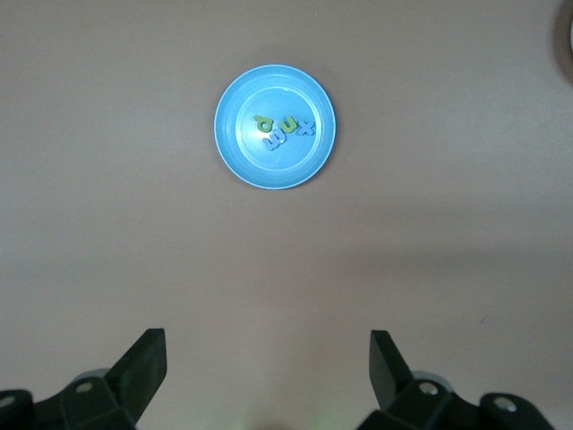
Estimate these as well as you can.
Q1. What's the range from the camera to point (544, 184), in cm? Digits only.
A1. 58.0

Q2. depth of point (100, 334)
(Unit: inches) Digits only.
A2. 26.3

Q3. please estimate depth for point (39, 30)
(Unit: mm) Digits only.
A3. 588

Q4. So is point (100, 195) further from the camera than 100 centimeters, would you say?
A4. no

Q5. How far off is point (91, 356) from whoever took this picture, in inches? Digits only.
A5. 26.6

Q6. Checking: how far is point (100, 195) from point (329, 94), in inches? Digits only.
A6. 17.5

